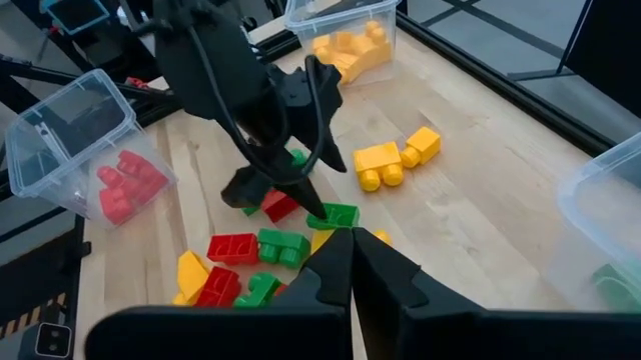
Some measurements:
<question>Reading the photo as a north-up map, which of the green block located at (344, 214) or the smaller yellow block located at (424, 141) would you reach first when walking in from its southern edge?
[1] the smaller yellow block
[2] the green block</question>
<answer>2</answer>
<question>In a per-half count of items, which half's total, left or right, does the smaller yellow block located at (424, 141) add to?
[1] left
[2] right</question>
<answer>2</answer>
